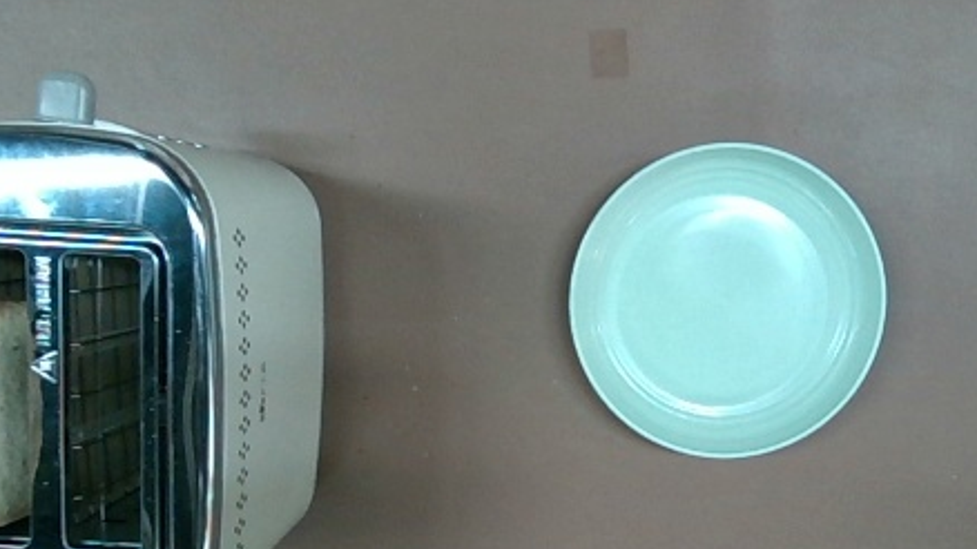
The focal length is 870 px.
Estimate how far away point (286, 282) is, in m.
0.48
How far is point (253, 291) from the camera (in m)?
0.43
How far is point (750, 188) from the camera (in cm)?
54.4
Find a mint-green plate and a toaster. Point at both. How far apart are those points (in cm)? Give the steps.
Mint-green plate: at (728, 277), depth ~ 55.6 cm
Toaster: at (161, 259), depth ~ 38.3 cm
Difference across the image ~ 28.2 cm
Depth difference = 55.6 - 38.3 = 17.3 cm
Total distance = sqrt(difference across the image**2 + depth difference**2) = sqrt(28.2**2 + 17.3**2) = 33.1 cm
